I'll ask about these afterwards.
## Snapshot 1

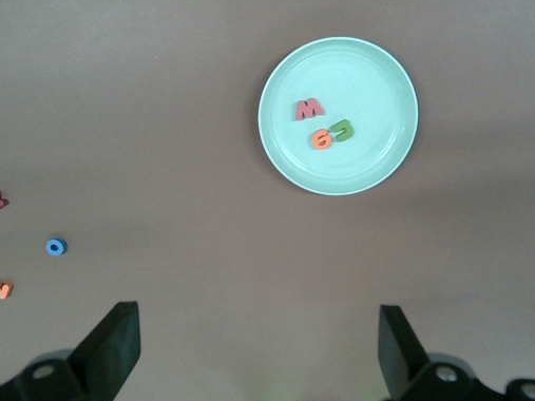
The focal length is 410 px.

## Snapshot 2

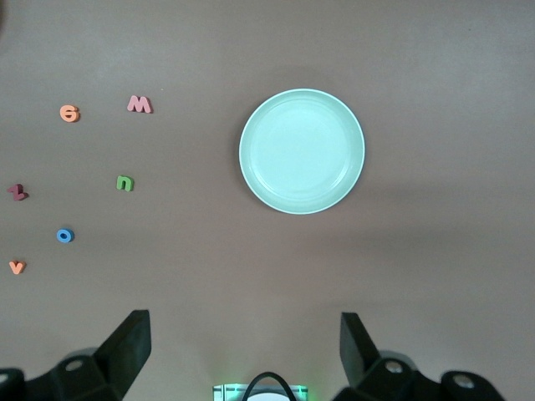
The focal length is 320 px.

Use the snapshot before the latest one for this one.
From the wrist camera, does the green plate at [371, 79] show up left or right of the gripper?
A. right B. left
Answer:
A
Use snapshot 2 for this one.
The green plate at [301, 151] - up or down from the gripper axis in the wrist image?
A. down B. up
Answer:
B
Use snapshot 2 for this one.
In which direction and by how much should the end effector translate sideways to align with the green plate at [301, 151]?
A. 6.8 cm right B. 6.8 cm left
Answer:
A
